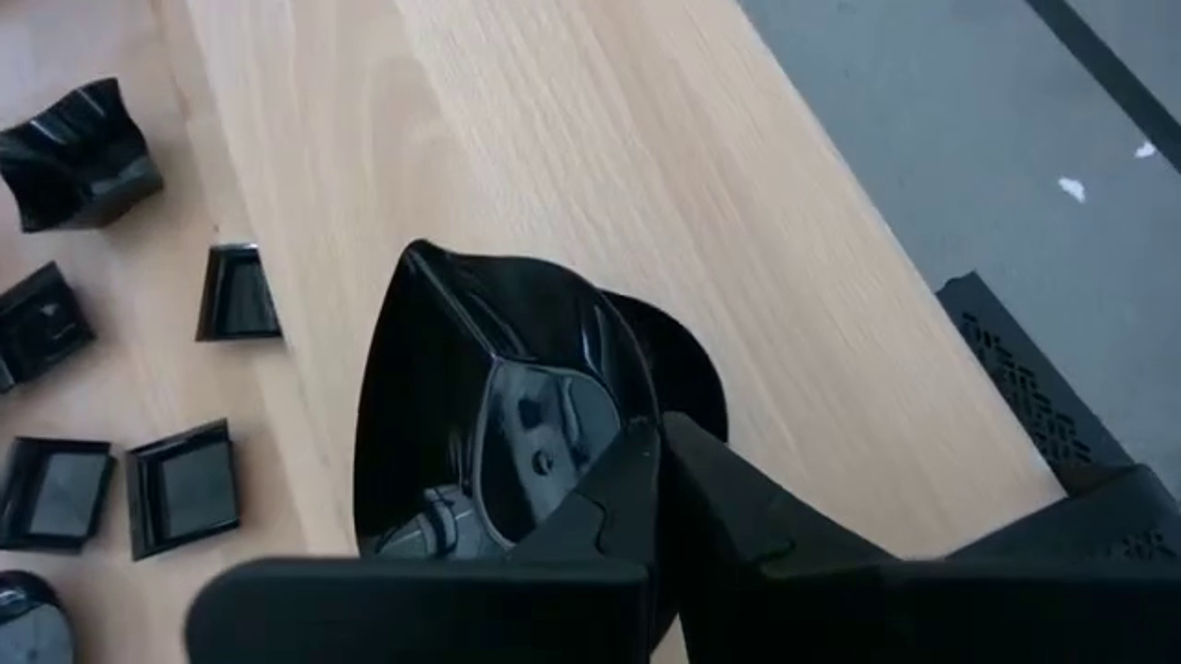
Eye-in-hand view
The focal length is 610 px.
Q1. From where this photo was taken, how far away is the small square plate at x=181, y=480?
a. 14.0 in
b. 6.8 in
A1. a.

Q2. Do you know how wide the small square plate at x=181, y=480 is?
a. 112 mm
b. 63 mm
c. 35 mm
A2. b.

